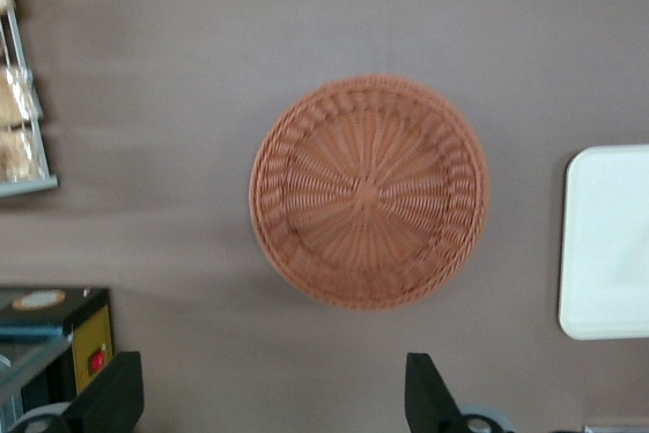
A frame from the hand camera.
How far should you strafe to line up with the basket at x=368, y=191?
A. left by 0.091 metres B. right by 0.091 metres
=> B
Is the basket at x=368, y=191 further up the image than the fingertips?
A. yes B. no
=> A
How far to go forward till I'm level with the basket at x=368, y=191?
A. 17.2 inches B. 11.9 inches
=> A
